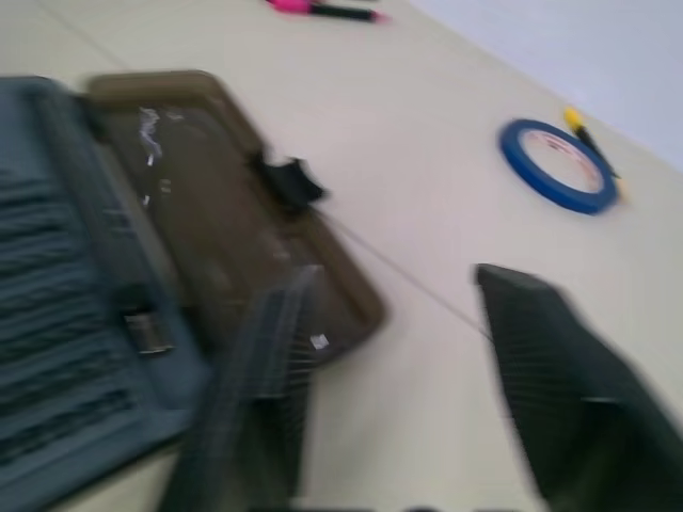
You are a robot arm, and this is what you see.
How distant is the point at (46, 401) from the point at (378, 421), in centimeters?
12.3 centimeters

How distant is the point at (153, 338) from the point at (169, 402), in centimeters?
2.5 centimeters

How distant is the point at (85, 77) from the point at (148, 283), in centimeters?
18.0 centimeters

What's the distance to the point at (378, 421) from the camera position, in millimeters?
181 millimeters

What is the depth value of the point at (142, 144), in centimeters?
23.8 centimeters

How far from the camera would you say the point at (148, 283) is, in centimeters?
17.1 centimeters

